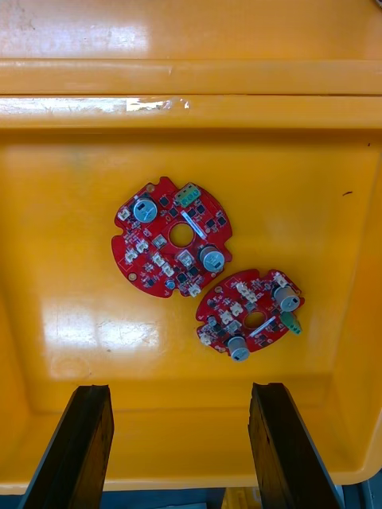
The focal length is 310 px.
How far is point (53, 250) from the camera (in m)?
0.25
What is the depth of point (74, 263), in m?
0.25
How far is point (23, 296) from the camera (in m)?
0.27
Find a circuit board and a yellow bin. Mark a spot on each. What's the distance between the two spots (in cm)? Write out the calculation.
Circuit board: at (145, 250), depth ≈ 23.7 cm
Yellow bin: at (290, 124), depth ≈ 16.0 cm
Gap in the image plane ≈ 10.6 cm
Depth gap = 23.7 - 16.0 = 7.7 cm
Total distance = √(gap in the image plane² + depth gap²) = √(10.6² + 7.7²) = 13.1 cm
